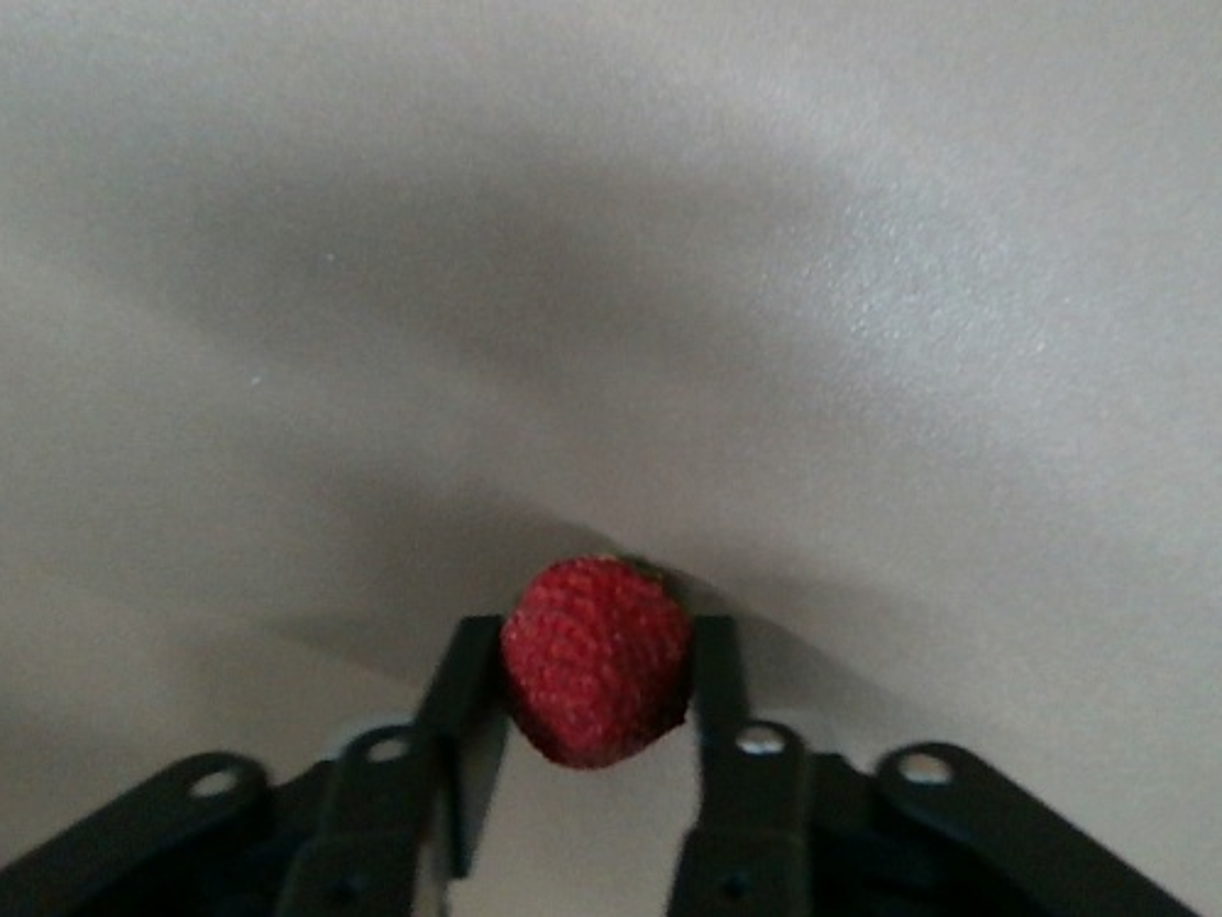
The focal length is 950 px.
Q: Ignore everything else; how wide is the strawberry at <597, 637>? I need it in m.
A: 0.028 meters
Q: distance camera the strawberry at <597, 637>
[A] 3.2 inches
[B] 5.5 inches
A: [B] 5.5 inches
